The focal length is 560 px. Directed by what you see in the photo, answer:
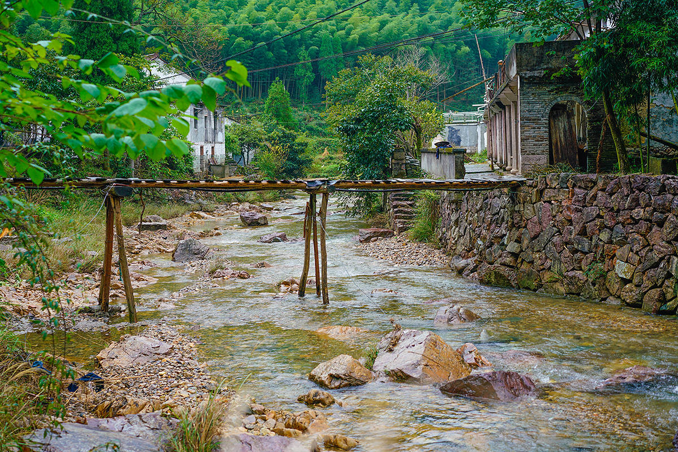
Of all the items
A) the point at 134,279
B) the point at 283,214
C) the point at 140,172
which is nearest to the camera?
the point at 134,279

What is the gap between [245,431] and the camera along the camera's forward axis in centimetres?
519

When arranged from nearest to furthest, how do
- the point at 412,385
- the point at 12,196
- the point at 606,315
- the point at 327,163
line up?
1. the point at 12,196
2. the point at 412,385
3. the point at 606,315
4. the point at 327,163

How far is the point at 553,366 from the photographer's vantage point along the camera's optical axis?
7.29 metres

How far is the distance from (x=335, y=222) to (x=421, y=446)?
18.7 m

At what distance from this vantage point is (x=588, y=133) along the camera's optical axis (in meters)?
13.3

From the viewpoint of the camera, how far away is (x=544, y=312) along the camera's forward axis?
1005 cm

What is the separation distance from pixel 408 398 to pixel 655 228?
570cm

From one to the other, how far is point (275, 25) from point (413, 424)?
54580 mm

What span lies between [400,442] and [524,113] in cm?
1035

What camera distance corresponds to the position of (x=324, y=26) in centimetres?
6241

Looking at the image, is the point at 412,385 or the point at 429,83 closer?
the point at 412,385

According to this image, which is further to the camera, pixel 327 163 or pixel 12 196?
pixel 327 163

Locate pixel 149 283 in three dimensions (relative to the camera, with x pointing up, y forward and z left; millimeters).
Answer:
(-1337, 12992, 4420)

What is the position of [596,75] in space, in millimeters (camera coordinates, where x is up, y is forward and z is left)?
(2768, 10242, -4741)

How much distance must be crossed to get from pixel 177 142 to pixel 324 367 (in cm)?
507

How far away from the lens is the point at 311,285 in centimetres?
1309

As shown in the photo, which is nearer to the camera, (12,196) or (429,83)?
(12,196)

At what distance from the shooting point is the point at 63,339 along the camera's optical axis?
8.28 metres

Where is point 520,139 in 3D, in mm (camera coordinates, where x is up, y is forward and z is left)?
(2123, 13727, -4461)

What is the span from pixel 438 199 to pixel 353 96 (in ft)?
53.2

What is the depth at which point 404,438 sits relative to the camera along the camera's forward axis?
537 centimetres

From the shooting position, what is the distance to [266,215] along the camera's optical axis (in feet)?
87.4
